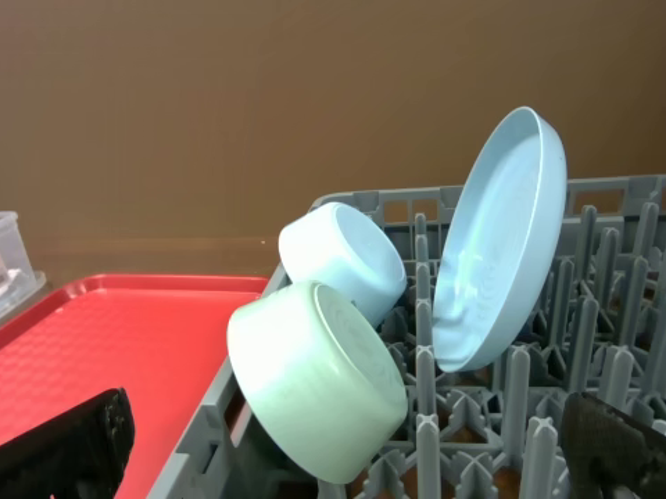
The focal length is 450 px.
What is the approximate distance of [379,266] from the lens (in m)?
0.36

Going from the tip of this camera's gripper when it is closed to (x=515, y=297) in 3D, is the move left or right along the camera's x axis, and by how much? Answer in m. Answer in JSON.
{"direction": "right", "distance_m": 0.092}

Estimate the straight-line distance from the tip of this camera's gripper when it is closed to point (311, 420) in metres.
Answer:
0.13

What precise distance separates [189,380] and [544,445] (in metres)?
0.30

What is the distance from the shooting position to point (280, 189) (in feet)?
2.12

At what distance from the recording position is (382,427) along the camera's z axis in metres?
0.23

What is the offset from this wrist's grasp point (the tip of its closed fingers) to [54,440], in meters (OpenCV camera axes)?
(-0.047, -0.005, -0.023)

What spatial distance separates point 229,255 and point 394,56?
34.0 centimetres

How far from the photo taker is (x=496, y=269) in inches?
13.22

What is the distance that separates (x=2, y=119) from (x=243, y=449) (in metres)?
0.71

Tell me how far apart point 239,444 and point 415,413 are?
12.6 cm

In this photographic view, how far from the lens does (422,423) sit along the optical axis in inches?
8.30

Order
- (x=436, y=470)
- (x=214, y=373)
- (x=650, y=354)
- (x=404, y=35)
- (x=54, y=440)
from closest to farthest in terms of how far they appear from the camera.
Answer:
(x=54, y=440) < (x=436, y=470) < (x=650, y=354) < (x=214, y=373) < (x=404, y=35)

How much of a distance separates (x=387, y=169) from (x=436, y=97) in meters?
0.11

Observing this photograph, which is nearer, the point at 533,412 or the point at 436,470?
the point at 436,470

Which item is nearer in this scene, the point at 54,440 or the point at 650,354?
the point at 54,440

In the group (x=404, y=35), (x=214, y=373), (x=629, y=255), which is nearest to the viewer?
(x=214, y=373)

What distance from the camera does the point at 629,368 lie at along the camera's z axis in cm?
23.8

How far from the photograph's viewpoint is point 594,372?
324 mm

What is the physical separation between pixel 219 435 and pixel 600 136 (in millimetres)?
533

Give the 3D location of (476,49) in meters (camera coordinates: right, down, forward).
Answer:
(0.168, -0.234, 0.517)

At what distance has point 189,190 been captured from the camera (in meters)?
0.68

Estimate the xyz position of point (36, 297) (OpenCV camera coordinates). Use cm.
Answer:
(-38.2, 6.2, 58.8)

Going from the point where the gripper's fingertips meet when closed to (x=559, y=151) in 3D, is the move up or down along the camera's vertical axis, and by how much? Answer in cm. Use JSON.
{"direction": "up", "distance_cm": 8.9}

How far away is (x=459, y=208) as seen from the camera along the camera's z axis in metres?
0.39

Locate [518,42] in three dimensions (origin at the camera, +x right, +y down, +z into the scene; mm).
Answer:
(212, -238, 505)

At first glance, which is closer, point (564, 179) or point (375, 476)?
point (564, 179)
